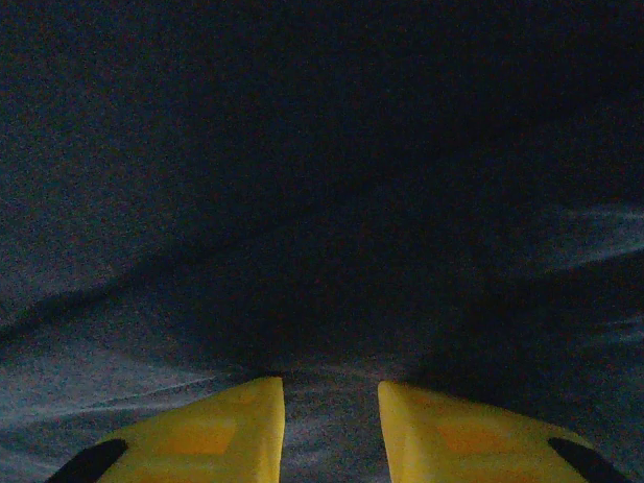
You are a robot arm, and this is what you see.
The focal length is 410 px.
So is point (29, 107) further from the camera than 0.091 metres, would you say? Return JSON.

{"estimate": false}

